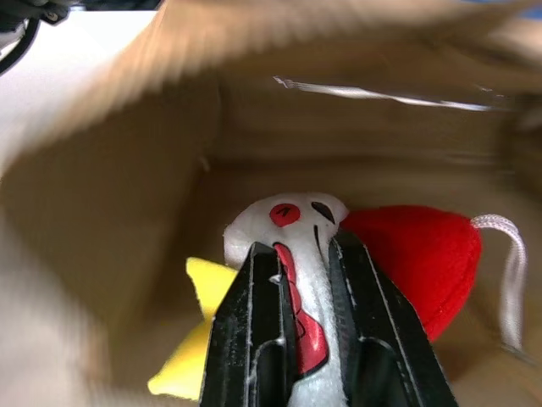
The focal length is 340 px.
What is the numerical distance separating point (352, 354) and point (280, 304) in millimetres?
16

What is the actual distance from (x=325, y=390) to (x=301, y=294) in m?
0.019

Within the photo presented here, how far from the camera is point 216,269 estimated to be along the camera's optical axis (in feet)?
0.318

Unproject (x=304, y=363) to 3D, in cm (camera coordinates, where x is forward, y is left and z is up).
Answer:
(6.7, -0.8, -3.2)

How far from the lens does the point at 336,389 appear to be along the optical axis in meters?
0.064

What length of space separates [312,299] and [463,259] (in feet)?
0.159

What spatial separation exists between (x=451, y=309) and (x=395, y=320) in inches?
1.54

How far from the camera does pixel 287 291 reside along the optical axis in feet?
0.234

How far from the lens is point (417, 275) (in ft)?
0.285

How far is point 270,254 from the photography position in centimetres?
8.1

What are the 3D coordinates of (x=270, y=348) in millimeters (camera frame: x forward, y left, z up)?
(59, -1, -26)

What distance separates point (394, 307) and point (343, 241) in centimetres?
2.3

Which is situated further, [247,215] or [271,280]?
[247,215]

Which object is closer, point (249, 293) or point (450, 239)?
point (249, 293)

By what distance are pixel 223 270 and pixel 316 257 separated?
0.095 ft

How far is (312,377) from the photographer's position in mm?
65

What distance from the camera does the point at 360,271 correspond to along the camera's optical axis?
0.072 m

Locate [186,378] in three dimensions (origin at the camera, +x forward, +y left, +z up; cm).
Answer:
(7.8, 1.9, -4.1)

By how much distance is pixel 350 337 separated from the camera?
6.2cm

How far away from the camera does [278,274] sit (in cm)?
7.3

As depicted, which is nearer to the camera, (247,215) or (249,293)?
(249,293)
